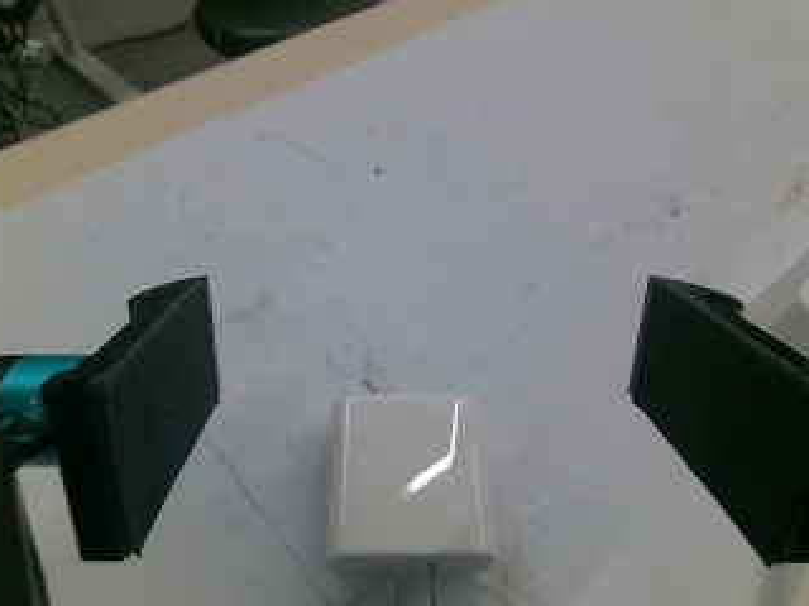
1. Does the width of the charger at (x=436, y=427) exceed 2cm?
yes
